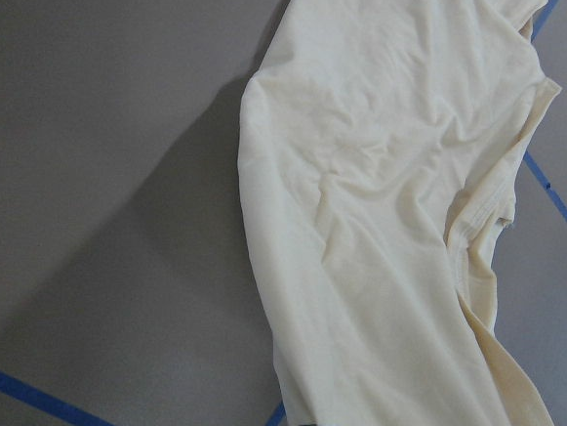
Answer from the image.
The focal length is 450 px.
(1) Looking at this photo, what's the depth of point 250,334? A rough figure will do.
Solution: I'd estimate 31 centimetres.
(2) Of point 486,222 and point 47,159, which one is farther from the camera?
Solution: That's point 486,222.
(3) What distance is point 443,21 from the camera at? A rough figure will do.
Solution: Roughly 36 centimetres from the viewpoint.
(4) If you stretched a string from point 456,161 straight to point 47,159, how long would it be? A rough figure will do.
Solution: About 30 centimetres apart.
